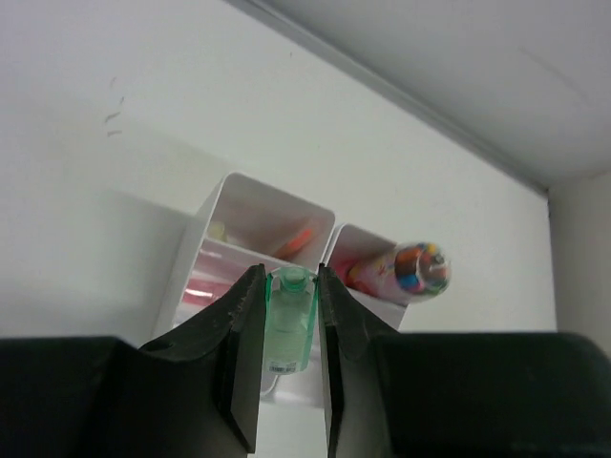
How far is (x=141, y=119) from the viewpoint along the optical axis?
1.231 ft

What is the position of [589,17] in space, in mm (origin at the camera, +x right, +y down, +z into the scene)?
(363, -274, 480)

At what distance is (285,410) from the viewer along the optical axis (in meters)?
0.375

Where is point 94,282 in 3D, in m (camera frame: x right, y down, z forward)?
(-0.184, 0.046, 0.319)

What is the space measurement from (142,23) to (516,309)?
2.183 feet

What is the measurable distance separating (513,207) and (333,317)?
27.45 inches

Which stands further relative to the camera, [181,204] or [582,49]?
[582,49]

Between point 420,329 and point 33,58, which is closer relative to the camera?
point 33,58

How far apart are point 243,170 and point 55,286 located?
211 mm

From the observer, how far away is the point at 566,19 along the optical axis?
1.595ft

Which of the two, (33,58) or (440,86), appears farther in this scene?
(440,86)

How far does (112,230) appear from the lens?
13.23 inches

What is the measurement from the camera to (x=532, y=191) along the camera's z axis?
0.731 m

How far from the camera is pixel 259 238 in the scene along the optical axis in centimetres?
37.2

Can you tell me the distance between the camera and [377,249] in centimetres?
33.3

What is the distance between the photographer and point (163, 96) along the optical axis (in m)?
0.393

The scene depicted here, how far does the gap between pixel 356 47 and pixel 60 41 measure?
0.395m
